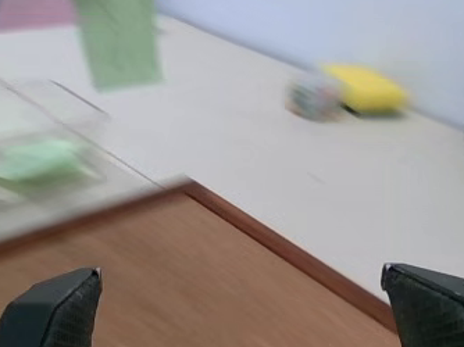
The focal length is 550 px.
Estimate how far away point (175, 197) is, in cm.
42.7
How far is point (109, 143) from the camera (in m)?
0.519
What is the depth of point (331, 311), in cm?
32.8
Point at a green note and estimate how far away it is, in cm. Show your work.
Position in the image: (117, 4)
Edges: (80, 26), (155, 12)
Apparent span = √((155 - 80)² + (26 - 12)²) = 76 px
Physical span ≈ 4.5 cm
Distance from the camera = focal length × physical span / apparent span = 550 × 4.5 / 76 = 32.6 cm
